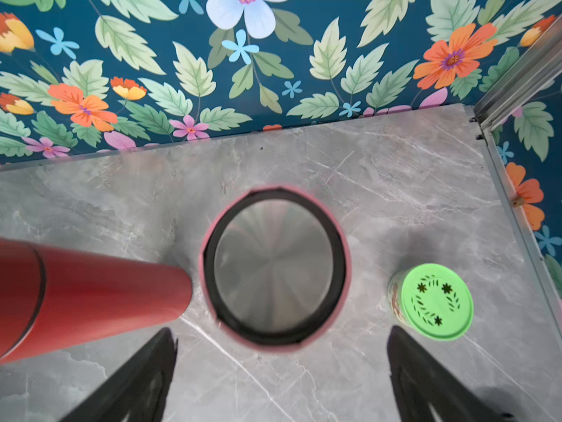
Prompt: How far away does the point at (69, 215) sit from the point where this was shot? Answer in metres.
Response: 0.355 metres

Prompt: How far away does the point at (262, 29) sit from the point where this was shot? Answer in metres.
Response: 0.242 metres

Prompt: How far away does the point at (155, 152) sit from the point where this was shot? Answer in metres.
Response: 0.374 metres

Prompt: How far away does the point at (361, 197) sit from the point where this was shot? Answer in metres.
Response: 0.335 metres

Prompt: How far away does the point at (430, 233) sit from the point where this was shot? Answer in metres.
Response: 0.314 metres

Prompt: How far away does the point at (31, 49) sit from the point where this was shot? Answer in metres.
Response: 0.237 metres

